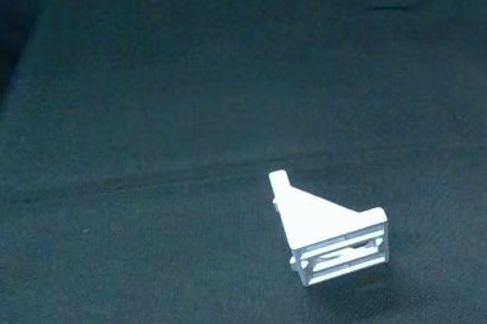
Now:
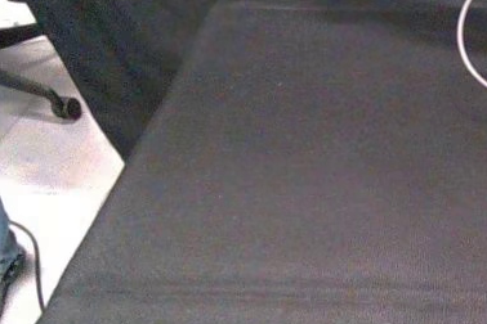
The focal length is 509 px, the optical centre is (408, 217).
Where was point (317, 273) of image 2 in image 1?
[218, 156]
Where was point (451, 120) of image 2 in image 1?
[328, 12]
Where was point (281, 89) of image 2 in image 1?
[156, 4]
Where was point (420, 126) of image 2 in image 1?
[299, 21]
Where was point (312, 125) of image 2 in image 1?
[193, 33]
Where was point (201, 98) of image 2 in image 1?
[74, 22]
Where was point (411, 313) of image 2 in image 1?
[309, 175]
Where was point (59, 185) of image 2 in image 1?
out of view
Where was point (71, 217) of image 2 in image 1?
out of view
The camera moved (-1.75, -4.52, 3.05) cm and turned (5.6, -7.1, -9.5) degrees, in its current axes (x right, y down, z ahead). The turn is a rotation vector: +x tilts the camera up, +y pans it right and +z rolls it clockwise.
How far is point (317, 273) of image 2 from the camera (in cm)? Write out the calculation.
In image 1: (218, 156)
Lens distortion: small
Without the rotation = (218, 156) rotated by (-5.6, 7.1, 9.5) degrees = (296, 183)
Disparity in y = 183 − 273 = -90 px
Pixels from centre = 183 − 217 = -34 px
Depth = (focal length × move down − pixels from centre × move ahead) ÷ disparity = (509 × (-4.52) − (-34) × 3.05) ÷ (-90) = (-2300.68 − (-103.7)) ÷ (-90) = -2196.98 ÷ (-90) = 24.4 cm
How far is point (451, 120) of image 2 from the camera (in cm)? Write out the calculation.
In image 1: (328, 12)
Lens distortion: small
Without the rotation = (328, 12) rotated by (-5.6, 7.1, 9.5) degrees = (422, 64)
Disparity in y = 64 − 120 = -56 px
Pixels from centre = 64 − 217 = -153 px
Depth = (focal length × move down − pixels from centre × move ahead) ÷ disparity = (509 × (-4.52) − (-153) × 3.05) ÷ (-56) = (-2300.68 − (-466.65)) ÷ (-56) = -1834.03 ÷ (-56) = 32.8 cm
